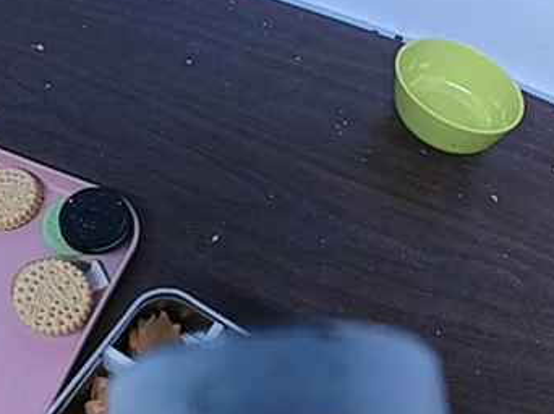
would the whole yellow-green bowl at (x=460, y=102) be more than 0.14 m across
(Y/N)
N
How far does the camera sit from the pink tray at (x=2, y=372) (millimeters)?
280 mm
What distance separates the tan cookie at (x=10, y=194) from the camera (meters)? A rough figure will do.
0.34 m
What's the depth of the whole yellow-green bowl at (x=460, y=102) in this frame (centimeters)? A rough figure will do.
46 cm
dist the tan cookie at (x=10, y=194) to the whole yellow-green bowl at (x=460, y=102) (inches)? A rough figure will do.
15 in
